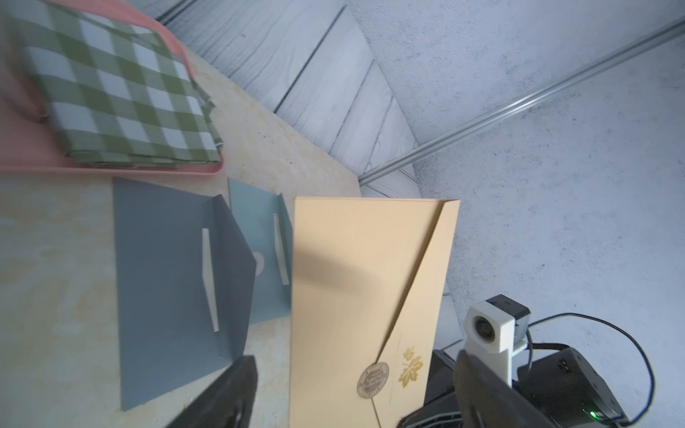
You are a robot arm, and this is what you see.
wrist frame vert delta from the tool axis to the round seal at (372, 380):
down: 6.5 cm
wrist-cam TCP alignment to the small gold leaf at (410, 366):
right: 4.1 cm / down: 6.9 cm
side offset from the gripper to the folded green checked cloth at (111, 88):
left: 26.3 cm
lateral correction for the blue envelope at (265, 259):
left
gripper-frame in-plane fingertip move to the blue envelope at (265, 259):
left: 14.6 cm / down: 14.5 cm
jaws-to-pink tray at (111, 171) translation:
left: 24.4 cm / up: 2.5 cm / forward: 17.9 cm
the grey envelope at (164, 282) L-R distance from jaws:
left: 21.1 cm
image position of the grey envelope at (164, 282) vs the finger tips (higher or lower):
higher
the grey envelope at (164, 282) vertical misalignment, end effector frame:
down: 8.6 cm
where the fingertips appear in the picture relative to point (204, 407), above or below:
above
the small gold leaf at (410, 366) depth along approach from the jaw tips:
4.6 cm
